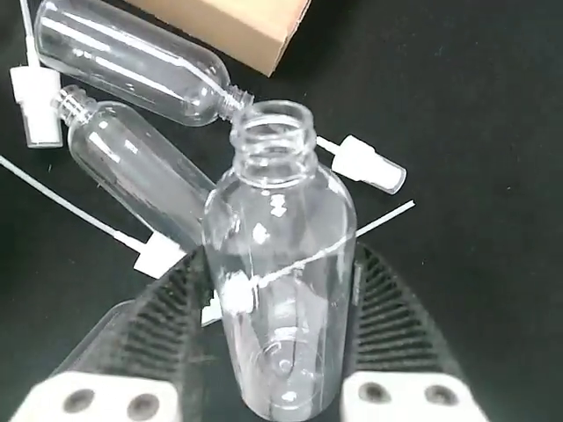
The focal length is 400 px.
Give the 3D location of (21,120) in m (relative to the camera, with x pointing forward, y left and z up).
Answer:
(0.233, 0.148, 0.051)

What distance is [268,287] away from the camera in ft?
0.37

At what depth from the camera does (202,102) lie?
0.733 ft

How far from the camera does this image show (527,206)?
272 mm

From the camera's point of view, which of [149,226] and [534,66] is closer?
[149,226]

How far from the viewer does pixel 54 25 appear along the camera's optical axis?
20.0 centimetres

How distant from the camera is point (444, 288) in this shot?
264mm

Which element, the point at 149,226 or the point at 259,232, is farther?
the point at 149,226

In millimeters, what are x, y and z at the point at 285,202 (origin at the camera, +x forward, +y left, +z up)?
(107, -2, 1)

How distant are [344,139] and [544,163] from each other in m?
0.14

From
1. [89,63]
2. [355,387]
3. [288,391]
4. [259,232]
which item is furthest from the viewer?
[89,63]

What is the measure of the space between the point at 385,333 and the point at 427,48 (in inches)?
9.12

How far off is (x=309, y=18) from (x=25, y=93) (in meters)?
0.17

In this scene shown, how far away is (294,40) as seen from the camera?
255 millimetres

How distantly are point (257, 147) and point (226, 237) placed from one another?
1.07 inches

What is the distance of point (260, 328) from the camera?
0.12 metres

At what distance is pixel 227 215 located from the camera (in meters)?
0.11

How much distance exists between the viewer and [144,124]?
223mm

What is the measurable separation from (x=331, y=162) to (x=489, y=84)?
12.4cm

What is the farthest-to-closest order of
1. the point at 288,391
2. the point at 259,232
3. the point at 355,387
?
1. the point at 288,391
2. the point at 259,232
3. the point at 355,387

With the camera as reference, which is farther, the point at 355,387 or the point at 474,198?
the point at 474,198

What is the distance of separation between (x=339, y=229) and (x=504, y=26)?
0.822 feet

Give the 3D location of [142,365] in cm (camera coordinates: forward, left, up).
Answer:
(8.7, 2.9, -3.4)
